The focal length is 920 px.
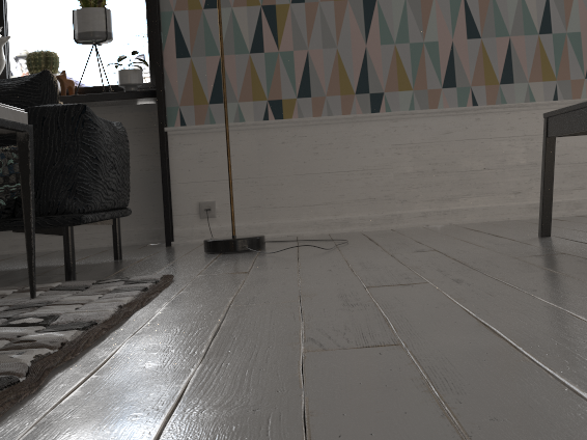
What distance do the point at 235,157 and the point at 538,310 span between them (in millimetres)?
3131

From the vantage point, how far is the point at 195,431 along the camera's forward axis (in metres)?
1.03

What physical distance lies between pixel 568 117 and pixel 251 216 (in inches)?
80.0

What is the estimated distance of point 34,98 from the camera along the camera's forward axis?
11.9ft

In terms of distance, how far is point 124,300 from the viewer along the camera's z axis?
7.14 ft

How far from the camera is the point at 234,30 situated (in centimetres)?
466

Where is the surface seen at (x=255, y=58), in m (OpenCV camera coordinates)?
(-0.20, -0.83, 4.67)

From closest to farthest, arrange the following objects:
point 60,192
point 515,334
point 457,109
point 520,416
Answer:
point 520,416 → point 515,334 → point 60,192 → point 457,109

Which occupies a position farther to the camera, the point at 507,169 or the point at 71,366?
the point at 507,169

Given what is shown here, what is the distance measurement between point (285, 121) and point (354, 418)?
12.1ft

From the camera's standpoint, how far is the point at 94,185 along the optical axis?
3.15 meters

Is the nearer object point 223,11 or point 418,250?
point 418,250

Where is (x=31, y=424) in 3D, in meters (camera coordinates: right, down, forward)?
(-0.31, 0.24, 1.12)

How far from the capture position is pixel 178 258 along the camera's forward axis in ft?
12.2

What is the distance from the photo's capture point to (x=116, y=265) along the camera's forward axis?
3.55 metres

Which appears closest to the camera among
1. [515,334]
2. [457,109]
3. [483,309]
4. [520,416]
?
[520,416]

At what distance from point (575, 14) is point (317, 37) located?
1349mm

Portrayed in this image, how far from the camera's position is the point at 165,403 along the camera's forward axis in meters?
1.17

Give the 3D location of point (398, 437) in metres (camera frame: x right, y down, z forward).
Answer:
(0.11, 0.22, 0.94)

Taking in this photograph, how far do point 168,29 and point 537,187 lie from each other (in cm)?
206

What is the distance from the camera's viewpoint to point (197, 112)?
4680 millimetres

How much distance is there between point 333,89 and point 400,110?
0.36m

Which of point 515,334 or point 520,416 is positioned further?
point 515,334
